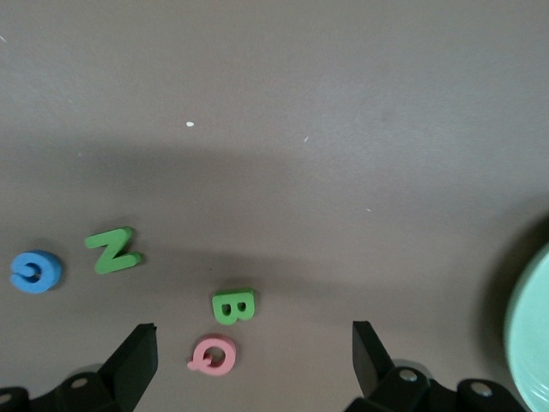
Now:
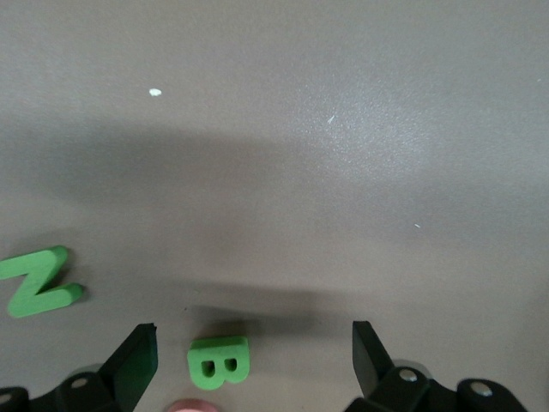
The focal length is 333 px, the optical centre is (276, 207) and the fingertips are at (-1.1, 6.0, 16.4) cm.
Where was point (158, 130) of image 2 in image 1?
[191, 148]
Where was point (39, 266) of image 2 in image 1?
[114, 239]
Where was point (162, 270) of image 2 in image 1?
[195, 243]
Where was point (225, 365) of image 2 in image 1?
[238, 306]
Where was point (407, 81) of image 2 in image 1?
[356, 112]
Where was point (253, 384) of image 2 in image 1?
[257, 322]
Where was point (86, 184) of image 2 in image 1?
[144, 185]
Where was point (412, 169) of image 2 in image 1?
[363, 171]
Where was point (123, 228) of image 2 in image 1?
[168, 214]
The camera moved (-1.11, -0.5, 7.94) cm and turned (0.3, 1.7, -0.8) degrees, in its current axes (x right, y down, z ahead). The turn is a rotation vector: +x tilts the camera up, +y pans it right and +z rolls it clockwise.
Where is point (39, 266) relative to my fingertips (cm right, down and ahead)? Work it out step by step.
In image 1: (114, 239)
Lens distortion: small
Corrected for the turn = (114, 239) rotated by (-0.3, -1.7, 0.8) degrees = (101, 239)
Parallax in x = 101 - 39 = 62 px
Pixels from centre = 101 - 276 = -175 px
Depth = (focal length * move right - pixels from centre * move ahead) / parallax = (333 * (-1.11) - (-175) * 7.94) / 62 = (-369.63 - (-1389.5)) / 62 = 1019.87 / 62 = 16.4 cm
Right of the camera ≈ -11.8 cm
Down from the camera ≈ 3.0 cm
Offset = (right, down, depth) - fingertips = (-11.8, 3.0, 16.4) - (-1.1, 6.0, 16.4) = (-10.7, -3.0, 0.0) cm
Between the fingers? no
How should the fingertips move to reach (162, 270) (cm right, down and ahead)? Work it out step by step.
In image 1: (195, 243)
Lens distortion: small
Corrected for the turn = (195, 243) rotated by (-0.3, -1.7, 0.8) degrees = (184, 244)
Parallax in y = 244 - 270 = -26 px
Pixels from centre = 244 - 207 = 37 px
Depth = (focal length * move down - pixels from centre * move ahead) / parallax = (333 * (-0.5) - 37 * 7.94) / (-26) = (-166.5 - 293.78) / (-26) = -460.28 / (-26) = 17.7 cm
Right of the camera = (x - centre x) * depth / focal length = (162 - 276) * 17.7 / 333 = -6.1 cm
Down from the camera = (y - centre y) * depth / focal length = (270 - 207) * 17.7 / 333 = 3.3 cm
Offset = (right, down, depth) - fingertips = (-6.1, 3.3, 17.7) - (-1.1, 6.0, 16.4) = (-5.0, -2.7, 1.3) cm
Between the fingers? no
